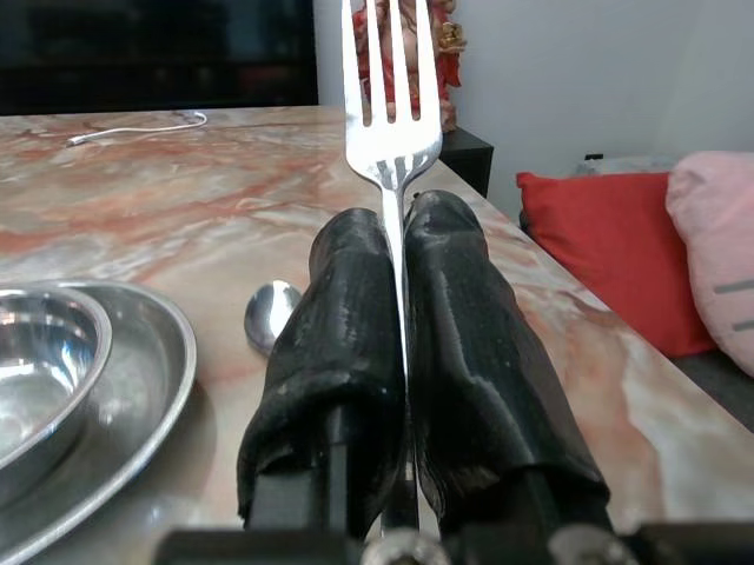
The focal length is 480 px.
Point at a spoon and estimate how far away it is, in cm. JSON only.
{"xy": [268, 313], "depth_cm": 29.8}
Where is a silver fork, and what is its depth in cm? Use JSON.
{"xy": [394, 144], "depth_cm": 11.4}
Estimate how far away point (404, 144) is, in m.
0.114
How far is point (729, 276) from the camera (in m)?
0.660
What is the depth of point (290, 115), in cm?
84.6
